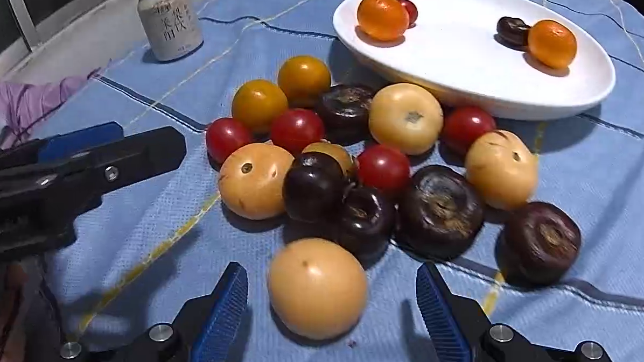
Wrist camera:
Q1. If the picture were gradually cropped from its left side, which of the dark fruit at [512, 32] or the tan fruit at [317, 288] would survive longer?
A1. the dark fruit

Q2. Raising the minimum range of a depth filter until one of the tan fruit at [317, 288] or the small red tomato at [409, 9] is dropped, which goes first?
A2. the tan fruit

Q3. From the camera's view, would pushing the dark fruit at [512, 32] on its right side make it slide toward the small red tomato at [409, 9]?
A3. yes

